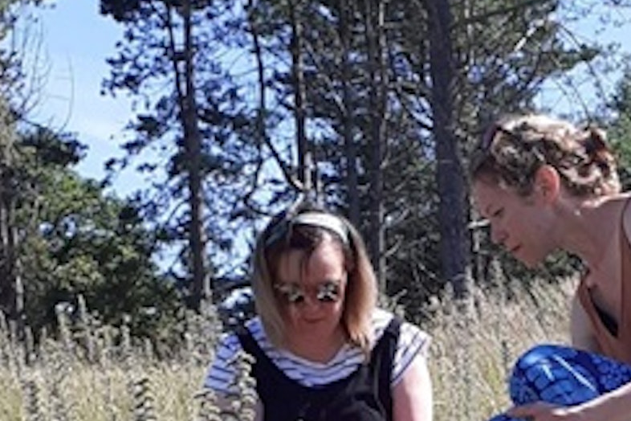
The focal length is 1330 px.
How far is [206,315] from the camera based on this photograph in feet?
22.6

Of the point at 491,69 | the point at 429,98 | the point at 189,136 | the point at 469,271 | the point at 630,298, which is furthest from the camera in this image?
the point at 189,136

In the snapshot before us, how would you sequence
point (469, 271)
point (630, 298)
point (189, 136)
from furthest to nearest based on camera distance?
point (189, 136), point (469, 271), point (630, 298)

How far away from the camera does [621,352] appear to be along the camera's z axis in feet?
9.97

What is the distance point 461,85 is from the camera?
19554 millimetres

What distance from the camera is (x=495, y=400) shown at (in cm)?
535

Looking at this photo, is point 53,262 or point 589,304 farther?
point 53,262

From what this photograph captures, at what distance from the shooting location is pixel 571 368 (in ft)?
9.32

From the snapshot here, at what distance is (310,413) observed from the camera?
11.2 feet

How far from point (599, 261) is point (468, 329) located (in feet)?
15.5

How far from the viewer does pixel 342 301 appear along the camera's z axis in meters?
3.45

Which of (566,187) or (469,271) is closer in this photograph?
(566,187)

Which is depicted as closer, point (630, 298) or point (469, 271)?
point (630, 298)

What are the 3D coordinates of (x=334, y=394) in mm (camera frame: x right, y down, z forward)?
(49, 477, 3439)

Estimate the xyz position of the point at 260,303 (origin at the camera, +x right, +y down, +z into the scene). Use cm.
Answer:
(-14, 24, 346)

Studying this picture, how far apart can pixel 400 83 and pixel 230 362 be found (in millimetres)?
15925

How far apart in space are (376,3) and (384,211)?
4287 millimetres

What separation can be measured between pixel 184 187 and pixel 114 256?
2.75m

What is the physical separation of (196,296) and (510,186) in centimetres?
2107

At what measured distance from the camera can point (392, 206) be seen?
88.9 feet

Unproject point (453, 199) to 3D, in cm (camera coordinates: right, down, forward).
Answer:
(155, -12, 1489)

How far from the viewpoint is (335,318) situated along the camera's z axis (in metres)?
3.44

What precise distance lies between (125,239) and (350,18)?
297 inches
